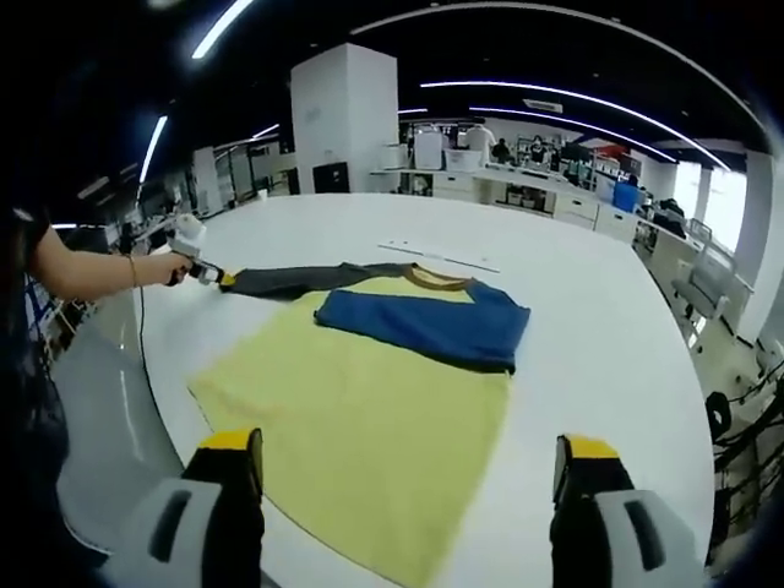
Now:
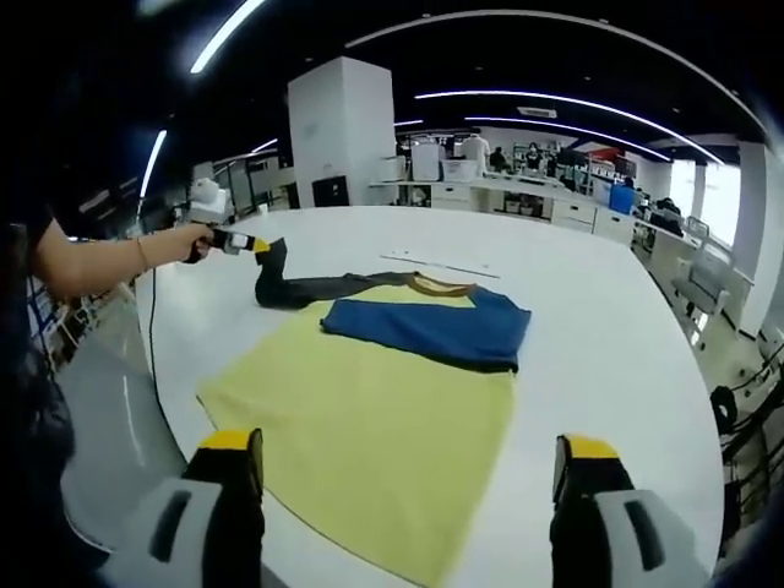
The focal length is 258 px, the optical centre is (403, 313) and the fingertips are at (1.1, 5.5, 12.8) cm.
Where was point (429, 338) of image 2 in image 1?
[425, 334]
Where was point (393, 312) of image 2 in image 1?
[389, 306]
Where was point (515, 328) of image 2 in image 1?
[512, 326]
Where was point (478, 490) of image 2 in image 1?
[471, 491]
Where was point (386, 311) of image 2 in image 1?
[382, 304]
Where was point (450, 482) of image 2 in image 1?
[443, 482]
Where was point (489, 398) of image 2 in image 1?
[484, 398]
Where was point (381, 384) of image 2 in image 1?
[375, 380]
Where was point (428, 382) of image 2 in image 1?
[422, 380]
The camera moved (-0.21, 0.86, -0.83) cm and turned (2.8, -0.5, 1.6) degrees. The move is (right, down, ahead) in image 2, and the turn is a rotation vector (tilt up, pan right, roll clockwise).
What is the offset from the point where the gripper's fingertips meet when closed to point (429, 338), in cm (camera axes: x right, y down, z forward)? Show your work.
Match in image 1: (425, 334)
Lens distortion: small
Corrected for the turn = (425, 334) rotated by (-2.8, 0.5, -1.6) degrees = (428, 346)
Shift in y = 346 - 338 = 8 px, too small to triangulate
Depth by eye ≈ 33.0 cm
Right of the camera = (x - centre x) × depth / focal length = (429 - 403) × 33.0 / 258 = 3.3 cm
Down from the camera = (y - centre y) × depth / focal length = (338 - 313) × 33.0 / 258 = 3.2 cm
Offset = (right, down, depth) - fingertips = (3.3, 3.2, 33.0) - (1.1, 5.5, 12.8) = (2.2, -2.3, 20.2) cm
If I closed now, would that point be between the fingertips? no
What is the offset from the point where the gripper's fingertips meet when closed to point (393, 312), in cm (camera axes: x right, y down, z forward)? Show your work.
Match in image 1: (389, 306)
Lens distortion: small
Corrected for the turn = (389, 306) rotated by (-2.8, 0.5, -1.6) degrees = (391, 319)
Shift in y = 319 - 312 = 7 px, too small to triangulate
Depth by eye ≈ 37.8 cm
Right of the camera = (x - centre x) × depth / focal length = (393 - 403) × 37.8 / 258 = -1.5 cm
Down from the camera = (y - centre y) × depth / focal length = (312 - 313) × 37.8 / 258 = -0.1 cm
Offset = (right, down, depth) - fingertips = (-1.5, -0.1, 37.8) - (1.1, 5.5, 12.8) = (-2.6, -5.6, 25.0) cm
If I closed now, would that point be between the fingertips? no
